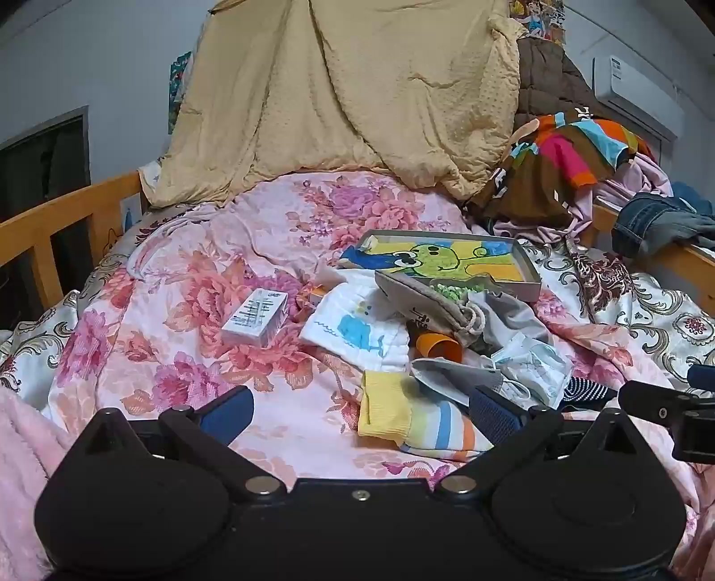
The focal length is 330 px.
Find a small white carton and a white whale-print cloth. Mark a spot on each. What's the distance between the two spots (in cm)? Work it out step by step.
Small white carton: at (257, 317), depth ≈ 41.6 cm
White whale-print cloth: at (358, 326), depth ≈ 40.5 cm
Gap in the image plane ≈ 13.0 cm
Depth gap = 41.6 - 40.5 = 1.1 cm
Total distance = √(gap in the image plane² + depth gap²) = √(13.0² + 1.1²) = 13.0 cm
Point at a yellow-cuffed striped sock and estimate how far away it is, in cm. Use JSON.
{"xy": [416, 425], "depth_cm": 25.1}
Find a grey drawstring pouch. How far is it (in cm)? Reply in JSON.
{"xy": [429, 304], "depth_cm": 37.8}
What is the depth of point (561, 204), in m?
0.64
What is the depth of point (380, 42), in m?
0.97
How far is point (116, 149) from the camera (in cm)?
109.0
